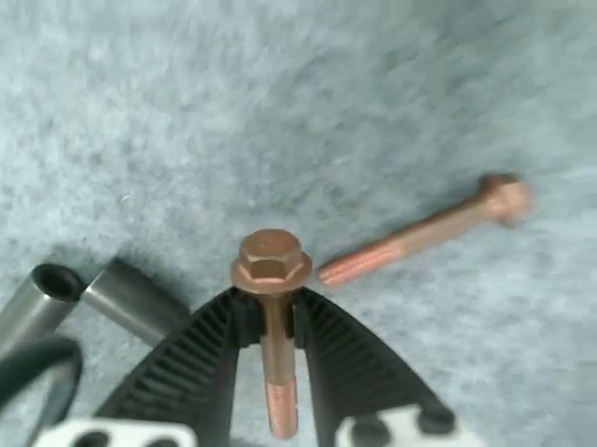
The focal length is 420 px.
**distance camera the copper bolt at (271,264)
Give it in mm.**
107 mm

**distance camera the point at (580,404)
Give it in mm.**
200 mm

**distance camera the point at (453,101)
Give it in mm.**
143 mm

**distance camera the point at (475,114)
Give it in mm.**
145 mm

